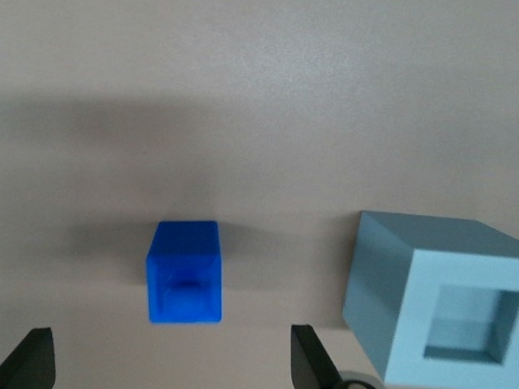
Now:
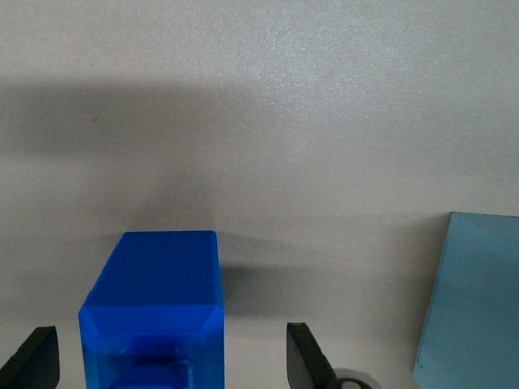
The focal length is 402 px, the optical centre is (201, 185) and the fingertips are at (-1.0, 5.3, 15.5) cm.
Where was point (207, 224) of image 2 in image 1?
[211, 215]
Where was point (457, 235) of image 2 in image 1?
[364, 227]
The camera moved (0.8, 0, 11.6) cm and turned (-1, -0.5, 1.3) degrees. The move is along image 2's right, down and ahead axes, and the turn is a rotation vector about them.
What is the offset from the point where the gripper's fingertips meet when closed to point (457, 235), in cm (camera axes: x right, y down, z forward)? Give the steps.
Same point in image 1: (364, 227)
Lens distortion: small
Corrected for the turn = (364, 227) rotated by (1, 0.5, -1.3) degrees = (369, 216)
Shift in x = 369 - 457 = -88 px
Pixels from centre = 369 - 201 = 168 px
Depth = (focal length × move right - pixels from centre × move ahead) / shift = (402 × 0.8 - 168 × 11.6) / (-88) = (321.6 - 1948.8) / (-88) = -1627.2 / (-88) = 18.5 cm
Right of the camera = (x - centre x) × depth / focal length = (457 - 201) × 18.5 / 402 = 11.8 cm
Down from the camera = (y - centre y) × depth / focal length = (235 - 185) × 18.5 / 402 = 2.3 cm
Offset = (right, down, depth) - fingertips = (11.8, 2.3, 18.5) - (-1.0, 5.3, 15.5) = (12.8, -3.0, 3.0) cm
Between the fingers? no
